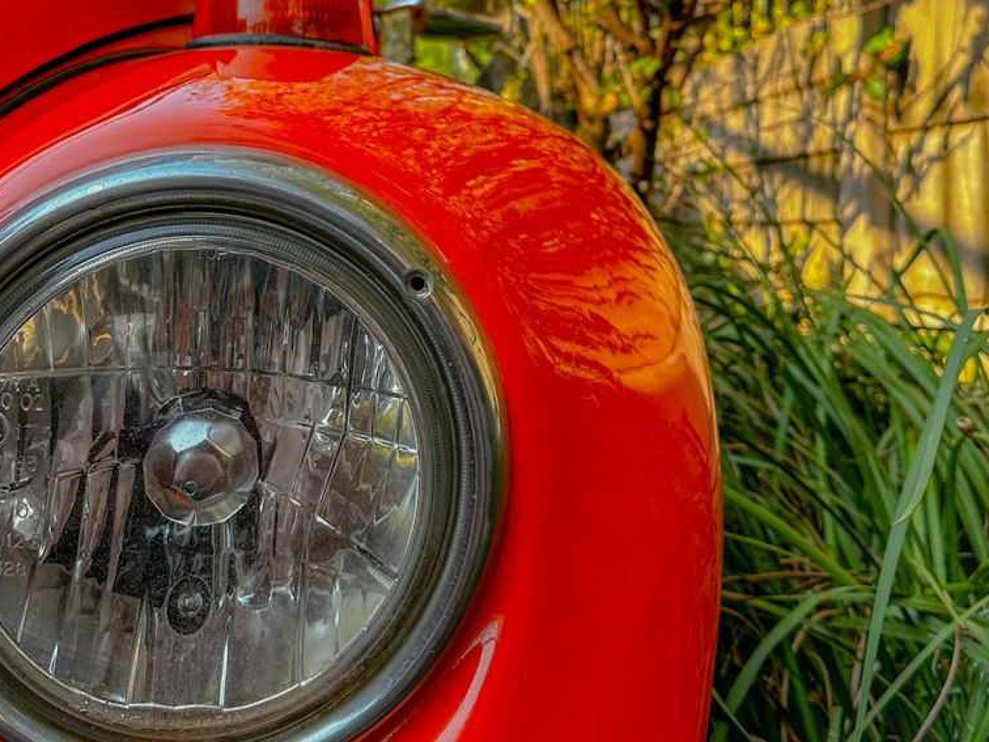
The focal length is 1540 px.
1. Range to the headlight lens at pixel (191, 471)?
51.9 cm
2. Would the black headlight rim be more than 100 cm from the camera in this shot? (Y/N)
N
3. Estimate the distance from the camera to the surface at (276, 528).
52.3 cm
